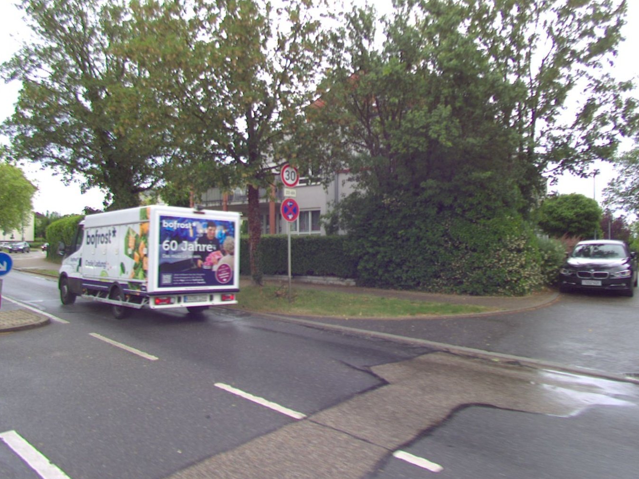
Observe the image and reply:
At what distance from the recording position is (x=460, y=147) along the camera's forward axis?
38.5 ft

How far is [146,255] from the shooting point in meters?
8.85

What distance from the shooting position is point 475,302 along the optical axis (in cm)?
1297

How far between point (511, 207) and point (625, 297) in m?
4.21

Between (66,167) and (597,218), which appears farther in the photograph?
(597,218)

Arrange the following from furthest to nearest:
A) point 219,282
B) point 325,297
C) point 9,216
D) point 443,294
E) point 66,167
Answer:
1. point 9,216
2. point 66,167
3. point 325,297
4. point 443,294
5. point 219,282

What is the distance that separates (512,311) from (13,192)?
8535 cm

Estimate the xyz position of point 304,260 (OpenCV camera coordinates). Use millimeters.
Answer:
(-540, 762, 17428)

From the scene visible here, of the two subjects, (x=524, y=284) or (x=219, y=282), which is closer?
(x=219, y=282)

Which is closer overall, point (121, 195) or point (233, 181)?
point (233, 181)

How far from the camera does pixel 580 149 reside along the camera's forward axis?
1466cm

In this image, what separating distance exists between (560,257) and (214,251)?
1010 cm

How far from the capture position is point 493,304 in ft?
40.7

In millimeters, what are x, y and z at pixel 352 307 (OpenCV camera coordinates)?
(834, 1679, 12038)

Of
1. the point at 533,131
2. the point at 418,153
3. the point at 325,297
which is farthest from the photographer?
the point at 325,297

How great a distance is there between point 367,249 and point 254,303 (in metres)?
6.47

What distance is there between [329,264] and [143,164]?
8093 mm

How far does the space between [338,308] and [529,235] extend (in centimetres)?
553

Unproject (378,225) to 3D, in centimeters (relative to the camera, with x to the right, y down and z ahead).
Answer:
(181, -42, 1469)

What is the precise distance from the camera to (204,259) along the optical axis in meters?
8.48

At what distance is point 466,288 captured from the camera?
13.3 metres

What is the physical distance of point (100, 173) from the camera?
1887 centimetres

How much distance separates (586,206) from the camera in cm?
2934
